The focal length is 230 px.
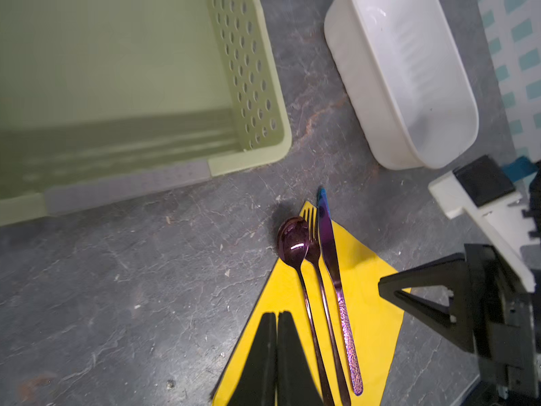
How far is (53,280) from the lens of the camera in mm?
176

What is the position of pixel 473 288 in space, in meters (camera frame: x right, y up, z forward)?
(0.160, -0.062, 0.176)

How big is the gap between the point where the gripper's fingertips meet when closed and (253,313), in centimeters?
14.5

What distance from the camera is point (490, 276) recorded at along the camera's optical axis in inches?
6.96

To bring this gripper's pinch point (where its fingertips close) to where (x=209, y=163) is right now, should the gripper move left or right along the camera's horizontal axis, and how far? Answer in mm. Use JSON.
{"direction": "left", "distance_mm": 40}

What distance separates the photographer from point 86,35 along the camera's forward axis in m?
0.19

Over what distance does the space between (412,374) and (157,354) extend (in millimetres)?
319

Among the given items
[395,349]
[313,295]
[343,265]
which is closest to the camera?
[313,295]

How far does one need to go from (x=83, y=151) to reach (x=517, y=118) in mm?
792

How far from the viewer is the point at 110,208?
192mm

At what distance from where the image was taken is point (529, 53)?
45.7 cm

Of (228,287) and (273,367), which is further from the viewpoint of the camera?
(228,287)

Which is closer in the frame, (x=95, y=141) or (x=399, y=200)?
(x=95, y=141)

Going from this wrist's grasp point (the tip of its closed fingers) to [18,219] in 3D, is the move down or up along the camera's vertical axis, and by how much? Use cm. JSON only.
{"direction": "up", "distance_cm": 4.1}

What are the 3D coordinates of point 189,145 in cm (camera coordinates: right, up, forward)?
(-7.7, 5.2, 21.7)

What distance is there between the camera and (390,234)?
1.021 feet

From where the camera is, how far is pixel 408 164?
0.887ft

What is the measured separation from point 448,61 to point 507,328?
31.9cm

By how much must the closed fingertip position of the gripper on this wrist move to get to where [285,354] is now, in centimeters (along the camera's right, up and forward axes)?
(0.3, 0.5, -2.5)

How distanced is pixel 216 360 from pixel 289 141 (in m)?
0.19

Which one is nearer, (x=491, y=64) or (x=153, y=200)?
(x=153, y=200)

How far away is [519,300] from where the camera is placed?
0.471 feet

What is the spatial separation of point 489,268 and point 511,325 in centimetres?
4.8

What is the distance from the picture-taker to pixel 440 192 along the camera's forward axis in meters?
0.18

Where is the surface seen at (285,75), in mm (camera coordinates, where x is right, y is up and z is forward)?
(19, 143, 267)

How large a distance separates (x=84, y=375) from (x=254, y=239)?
0.534 ft

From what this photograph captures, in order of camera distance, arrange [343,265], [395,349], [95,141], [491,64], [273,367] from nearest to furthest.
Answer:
[273,367] → [95,141] → [343,265] → [395,349] → [491,64]
